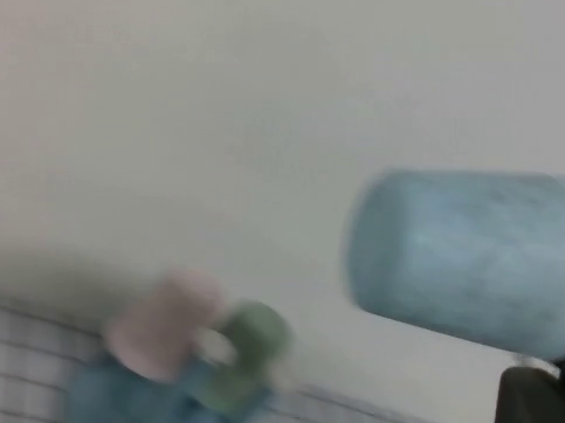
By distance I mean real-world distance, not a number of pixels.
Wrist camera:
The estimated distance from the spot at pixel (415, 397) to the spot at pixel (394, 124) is 456 mm.
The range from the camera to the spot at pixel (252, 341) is 605 mm.
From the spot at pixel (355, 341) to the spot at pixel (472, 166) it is 266 mm.
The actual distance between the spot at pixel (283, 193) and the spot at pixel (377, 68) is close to 151 mm.
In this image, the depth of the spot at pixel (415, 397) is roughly 979 mm.
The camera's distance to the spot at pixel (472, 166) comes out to 747 mm.
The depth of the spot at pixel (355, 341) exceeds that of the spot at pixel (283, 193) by 168 mm.
